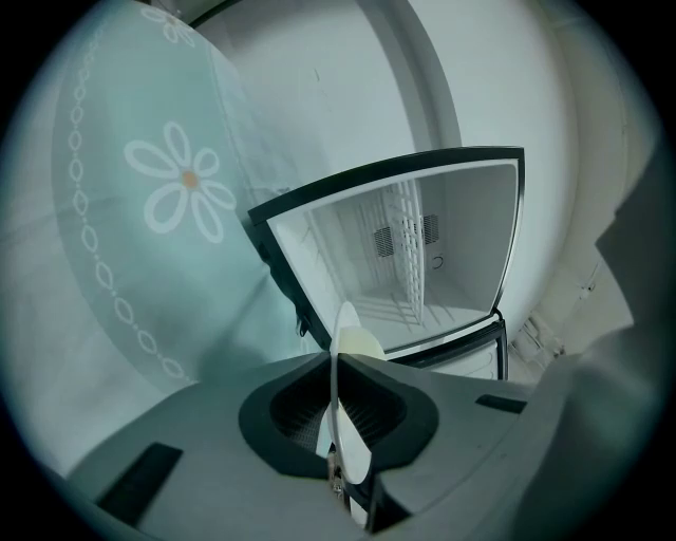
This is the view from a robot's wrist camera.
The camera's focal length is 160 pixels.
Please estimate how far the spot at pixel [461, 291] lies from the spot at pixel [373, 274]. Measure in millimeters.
273mm

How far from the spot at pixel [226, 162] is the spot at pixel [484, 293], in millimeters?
598mm

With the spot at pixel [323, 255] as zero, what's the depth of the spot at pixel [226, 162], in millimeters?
-240mm

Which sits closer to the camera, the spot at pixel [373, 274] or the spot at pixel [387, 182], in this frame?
The spot at pixel [387, 182]

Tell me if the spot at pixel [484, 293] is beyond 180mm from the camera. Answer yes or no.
Yes

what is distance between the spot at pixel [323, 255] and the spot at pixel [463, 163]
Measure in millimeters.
354mm

